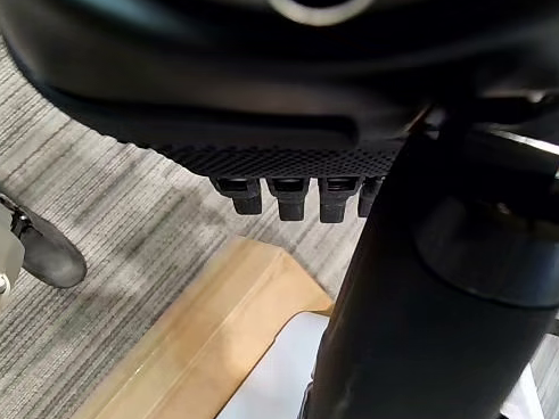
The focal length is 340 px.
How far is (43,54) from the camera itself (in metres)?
0.06

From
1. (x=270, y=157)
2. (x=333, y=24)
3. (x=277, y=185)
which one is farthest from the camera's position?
(x=277, y=185)

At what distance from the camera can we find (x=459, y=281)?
5.7cm

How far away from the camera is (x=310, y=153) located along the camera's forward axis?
77 millimetres

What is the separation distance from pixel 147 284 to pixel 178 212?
0.432 feet

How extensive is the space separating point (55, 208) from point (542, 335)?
0.61 metres

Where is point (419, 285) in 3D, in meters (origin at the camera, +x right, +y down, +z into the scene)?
(0.025, 0.014, 0.060)

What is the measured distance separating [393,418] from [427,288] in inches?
1.35

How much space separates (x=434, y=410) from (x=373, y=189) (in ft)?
0.26

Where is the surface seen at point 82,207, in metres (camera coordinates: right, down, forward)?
(-0.295, 0.001, 0.562)

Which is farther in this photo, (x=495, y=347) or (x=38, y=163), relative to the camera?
(x=38, y=163)

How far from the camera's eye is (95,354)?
57.1 centimetres

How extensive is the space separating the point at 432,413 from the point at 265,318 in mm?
445

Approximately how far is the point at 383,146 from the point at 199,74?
3.6cm

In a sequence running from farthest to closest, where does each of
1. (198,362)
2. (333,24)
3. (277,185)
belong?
(198,362)
(277,185)
(333,24)

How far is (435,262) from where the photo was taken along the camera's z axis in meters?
0.06

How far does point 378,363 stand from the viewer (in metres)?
0.07

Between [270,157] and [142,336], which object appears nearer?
[270,157]

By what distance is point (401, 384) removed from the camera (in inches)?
2.67

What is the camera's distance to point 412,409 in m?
0.07

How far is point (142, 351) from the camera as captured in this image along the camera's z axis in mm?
545

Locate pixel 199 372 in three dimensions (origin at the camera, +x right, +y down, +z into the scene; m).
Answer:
(-0.106, 0.218, 0.452)
